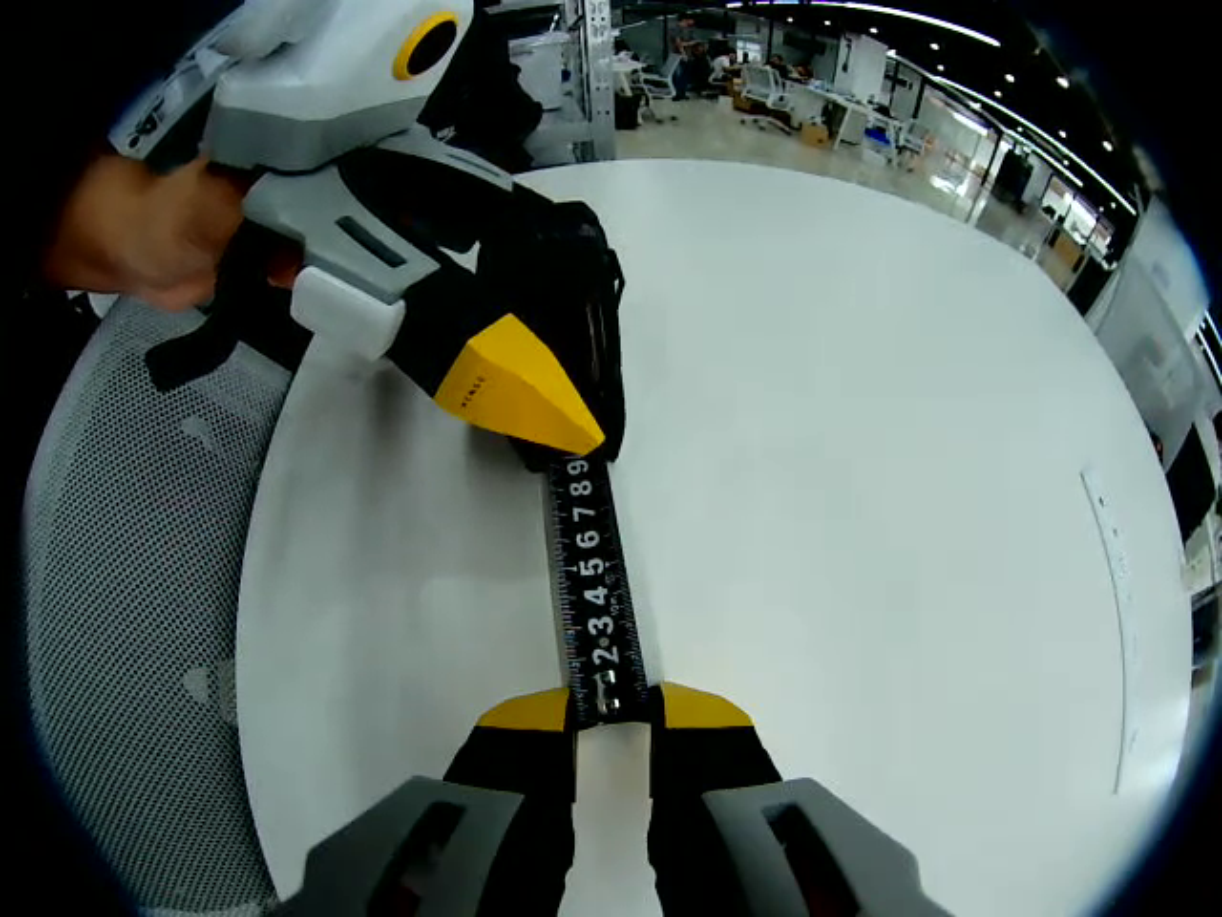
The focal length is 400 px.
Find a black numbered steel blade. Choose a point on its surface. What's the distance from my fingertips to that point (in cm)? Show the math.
Where the fingertips would meet: pixel (626, 670), depth ~ 12.5 cm
Black numbered steel blade: pixel (608, 688), depth ~ 10.5 cm
Ahead = object depth - fingertip depth = 10.5 - 12.5 = -2.0 cm
Right of the fingertips ~ -0.6 cm
Down from the fingertips ~ -0.4 cm
Distance = sqrt(ahead**2 + right**2 + down**2) = sqrt((-2.0)**2 + (-0.6)**2 + (-0.4)**2) = 2.1 cm
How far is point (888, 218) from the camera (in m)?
0.291
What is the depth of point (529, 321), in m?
0.124
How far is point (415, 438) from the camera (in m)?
0.169
